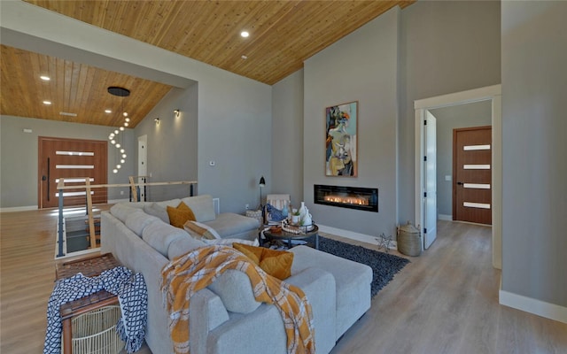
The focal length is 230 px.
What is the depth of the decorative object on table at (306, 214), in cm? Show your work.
Edge pixels: (303, 201), (306, 226)
Actual size ≈ 33.6 cm
Apparent size = √((306 - 303)² + (226 - 201)²) = 25 px
Distance = focal length · actual size / apparent size = 230 · 33.6 / 25 = 309.1 cm
